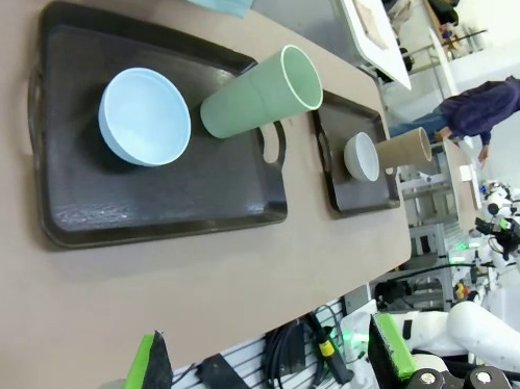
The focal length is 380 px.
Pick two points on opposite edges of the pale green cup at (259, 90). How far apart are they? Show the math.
Real span ~ 17.6 cm
Opposite edges: (200, 109), (315, 72)
Apparent span = sqrt((315 - 200)**2 + (109 - 72)**2) = 121 px
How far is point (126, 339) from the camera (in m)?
0.416
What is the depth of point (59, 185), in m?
0.377
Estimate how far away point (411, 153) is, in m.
0.876
